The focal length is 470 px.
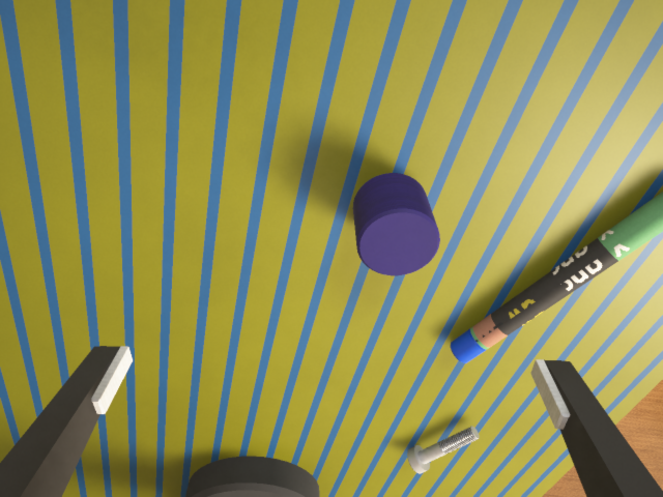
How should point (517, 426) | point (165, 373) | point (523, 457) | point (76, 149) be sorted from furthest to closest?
point (523, 457), point (517, 426), point (165, 373), point (76, 149)

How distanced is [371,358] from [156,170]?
0.459 feet

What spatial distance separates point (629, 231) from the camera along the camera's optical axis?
0.614ft

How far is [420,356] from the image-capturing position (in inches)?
9.64

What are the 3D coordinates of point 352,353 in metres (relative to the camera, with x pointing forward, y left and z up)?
(0.243, -0.011, -0.054)

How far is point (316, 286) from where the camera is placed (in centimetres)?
21.5

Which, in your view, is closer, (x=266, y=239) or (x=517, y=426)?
(x=266, y=239)

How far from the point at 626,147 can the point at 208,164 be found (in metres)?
0.16

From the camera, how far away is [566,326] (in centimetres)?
23.3

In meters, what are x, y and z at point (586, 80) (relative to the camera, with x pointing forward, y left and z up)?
(0.161, -0.087, 0.057)

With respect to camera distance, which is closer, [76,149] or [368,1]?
[368,1]

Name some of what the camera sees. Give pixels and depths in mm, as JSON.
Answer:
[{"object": "cylinder", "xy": [395, 225], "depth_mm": 162}, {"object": "marker", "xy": [563, 280], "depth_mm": 201}, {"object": "bolt", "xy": [439, 448], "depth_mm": 280}]

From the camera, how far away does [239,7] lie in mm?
146

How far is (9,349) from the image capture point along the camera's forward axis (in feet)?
0.78

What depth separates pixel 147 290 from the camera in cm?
21.4

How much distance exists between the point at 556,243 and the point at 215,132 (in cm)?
14.7

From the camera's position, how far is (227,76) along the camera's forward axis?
0.16 meters

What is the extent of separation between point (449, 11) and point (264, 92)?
0.07 m
